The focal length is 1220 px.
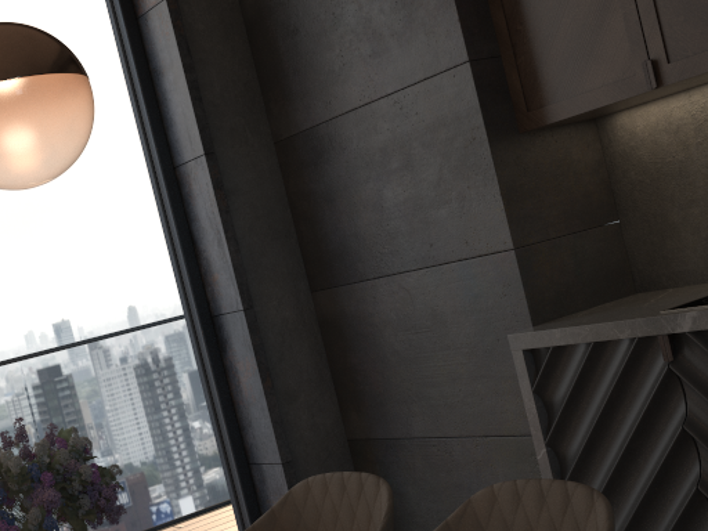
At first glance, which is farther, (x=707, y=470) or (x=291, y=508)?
(x=707, y=470)

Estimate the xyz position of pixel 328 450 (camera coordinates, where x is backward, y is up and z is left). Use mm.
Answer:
(-4753, -723, 100)

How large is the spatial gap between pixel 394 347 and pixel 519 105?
1043mm

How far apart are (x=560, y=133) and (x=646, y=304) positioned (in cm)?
68

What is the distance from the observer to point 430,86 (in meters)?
3.99

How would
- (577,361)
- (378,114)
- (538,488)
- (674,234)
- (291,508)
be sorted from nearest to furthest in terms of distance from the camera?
(538,488), (291,508), (577,361), (674,234), (378,114)

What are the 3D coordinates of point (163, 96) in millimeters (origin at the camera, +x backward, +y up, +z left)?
(-4743, 654, 737)

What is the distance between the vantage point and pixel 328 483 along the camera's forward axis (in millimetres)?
2771

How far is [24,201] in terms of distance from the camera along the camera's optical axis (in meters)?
4.47

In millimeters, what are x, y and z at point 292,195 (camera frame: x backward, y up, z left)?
(-4767, 271, 240)

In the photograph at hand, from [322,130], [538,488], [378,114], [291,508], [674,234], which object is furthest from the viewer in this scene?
[322,130]

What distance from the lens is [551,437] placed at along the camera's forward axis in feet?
12.2

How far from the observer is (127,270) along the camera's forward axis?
4.67 metres

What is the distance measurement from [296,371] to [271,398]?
172mm

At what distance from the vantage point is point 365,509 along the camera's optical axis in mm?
2656

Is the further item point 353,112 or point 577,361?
point 353,112

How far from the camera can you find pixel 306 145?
4623 millimetres

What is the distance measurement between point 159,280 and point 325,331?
68 centimetres

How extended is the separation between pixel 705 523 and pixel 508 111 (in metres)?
1.40

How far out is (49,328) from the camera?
4.46 m

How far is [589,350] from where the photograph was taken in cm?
350

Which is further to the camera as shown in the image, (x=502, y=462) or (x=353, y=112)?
(x=353, y=112)

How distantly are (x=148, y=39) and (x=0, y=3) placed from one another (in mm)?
564
